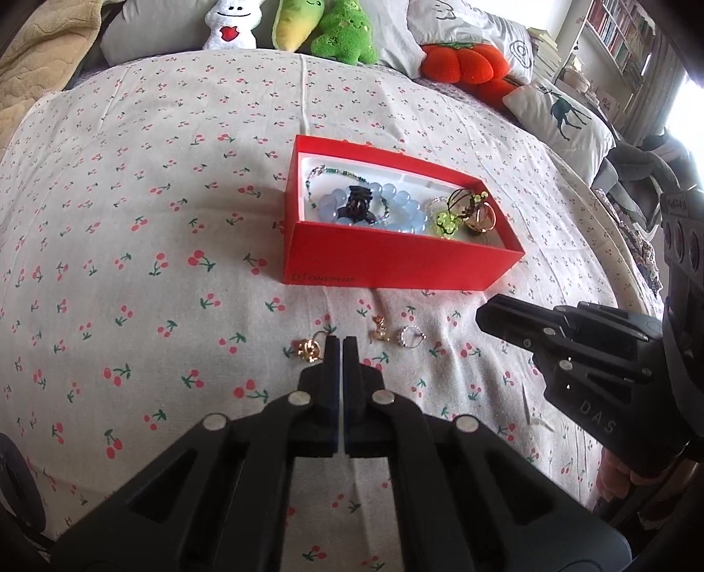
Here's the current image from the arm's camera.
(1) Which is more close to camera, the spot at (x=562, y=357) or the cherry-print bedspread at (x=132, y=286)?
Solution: the spot at (x=562, y=357)
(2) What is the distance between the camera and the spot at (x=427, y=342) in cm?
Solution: 17.5 centimetres
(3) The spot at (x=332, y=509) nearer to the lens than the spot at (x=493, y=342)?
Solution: yes
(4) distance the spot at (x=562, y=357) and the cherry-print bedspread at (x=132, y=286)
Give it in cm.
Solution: 23.5 centimetres
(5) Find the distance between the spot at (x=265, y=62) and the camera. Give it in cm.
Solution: 30.4 centimetres
